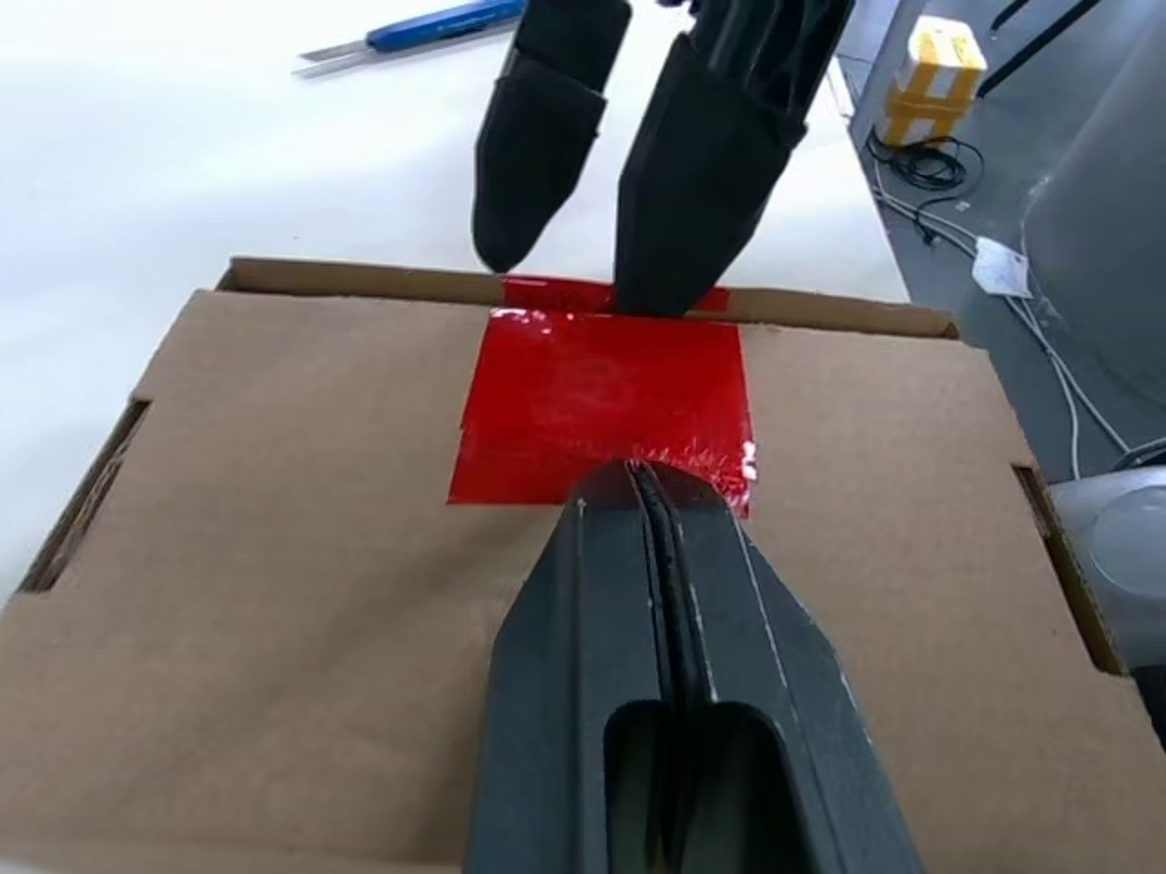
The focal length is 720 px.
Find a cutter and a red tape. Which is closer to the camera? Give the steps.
Cutter: pixel (418, 28), depth: about 30.8 cm
Red tape: pixel (602, 390), depth: about 11.6 cm
Compare the depths: 11.6 < 30.8
Answer: red tape
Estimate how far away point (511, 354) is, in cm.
11.9
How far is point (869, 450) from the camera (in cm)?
11.1
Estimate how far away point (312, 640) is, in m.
0.090
